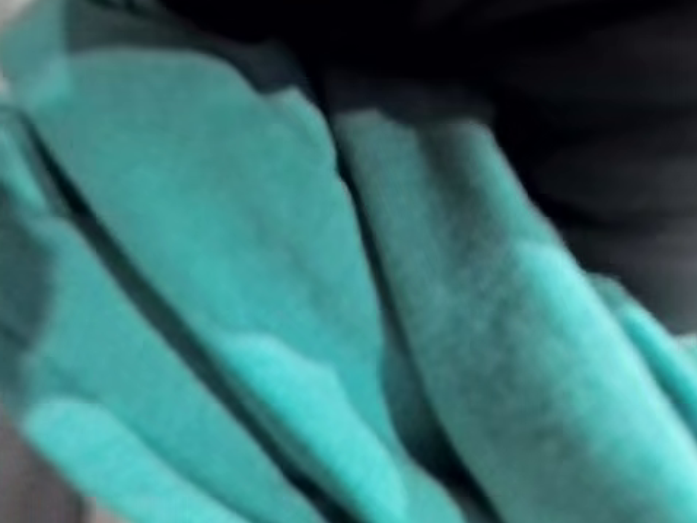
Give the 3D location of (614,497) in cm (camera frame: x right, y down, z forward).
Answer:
(3.1, 2.7, 4.7)

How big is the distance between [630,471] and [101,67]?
0.267ft

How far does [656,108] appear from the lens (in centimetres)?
4.8

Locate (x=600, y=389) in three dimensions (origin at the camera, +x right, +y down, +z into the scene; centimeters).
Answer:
(2.9, 1.5, 4.8)

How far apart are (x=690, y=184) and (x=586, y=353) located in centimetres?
2.5

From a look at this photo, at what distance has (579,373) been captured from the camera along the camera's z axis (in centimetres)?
4.8

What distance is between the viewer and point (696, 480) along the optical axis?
0.046m

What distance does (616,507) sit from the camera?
0.047 meters

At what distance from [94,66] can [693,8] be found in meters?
0.068

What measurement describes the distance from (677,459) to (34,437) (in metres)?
0.079

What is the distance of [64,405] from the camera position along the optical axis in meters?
0.059

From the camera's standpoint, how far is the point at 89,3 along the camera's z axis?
6.7cm

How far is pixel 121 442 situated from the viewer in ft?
0.194

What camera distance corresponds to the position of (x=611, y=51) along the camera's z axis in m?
0.046

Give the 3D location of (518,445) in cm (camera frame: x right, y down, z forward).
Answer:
(2.1, 2.3, 5.2)

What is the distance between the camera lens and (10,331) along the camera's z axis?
60mm
